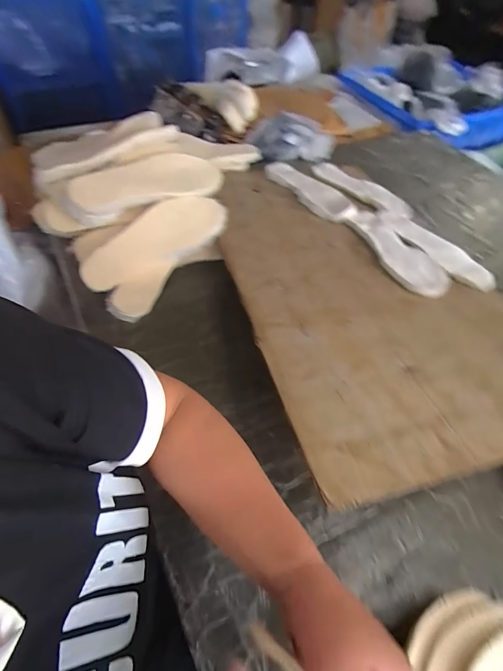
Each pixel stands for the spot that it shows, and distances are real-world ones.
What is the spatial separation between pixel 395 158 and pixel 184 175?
0.779m

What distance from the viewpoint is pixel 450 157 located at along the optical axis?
1113 mm

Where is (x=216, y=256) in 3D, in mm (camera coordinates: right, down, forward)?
(-72, -162, 708)

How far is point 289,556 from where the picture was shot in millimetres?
270

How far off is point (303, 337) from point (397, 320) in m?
0.170

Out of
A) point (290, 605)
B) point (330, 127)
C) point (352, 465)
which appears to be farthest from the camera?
point (330, 127)

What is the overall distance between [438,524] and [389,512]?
0.066 m

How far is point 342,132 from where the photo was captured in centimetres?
112.0

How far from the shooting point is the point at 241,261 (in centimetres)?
63.6

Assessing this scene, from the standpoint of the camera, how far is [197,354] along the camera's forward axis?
58.5 cm

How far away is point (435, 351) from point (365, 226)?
1.101ft

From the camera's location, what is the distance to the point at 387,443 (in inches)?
16.20

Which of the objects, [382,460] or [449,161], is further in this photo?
[449,161]

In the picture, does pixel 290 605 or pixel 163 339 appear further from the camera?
pixel 163 339

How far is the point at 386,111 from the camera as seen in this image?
1252 mm

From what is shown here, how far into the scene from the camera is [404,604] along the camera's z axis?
0.398 metres

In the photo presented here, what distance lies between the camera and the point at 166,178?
0.646m

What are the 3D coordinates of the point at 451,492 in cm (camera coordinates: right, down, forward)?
(27.9, 22.0, 48.3)

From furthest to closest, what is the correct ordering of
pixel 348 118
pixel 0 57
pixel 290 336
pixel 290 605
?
pixel 0 57
pixel 348 118
pixel 290 336
pixel 290 605

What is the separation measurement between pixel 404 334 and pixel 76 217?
583 millimetres

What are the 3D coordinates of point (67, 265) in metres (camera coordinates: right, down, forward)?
(-0.351, -0.133, 0.661)

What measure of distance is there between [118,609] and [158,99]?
1.105 meters

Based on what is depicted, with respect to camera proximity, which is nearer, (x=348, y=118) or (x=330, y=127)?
(x=330, y=127)
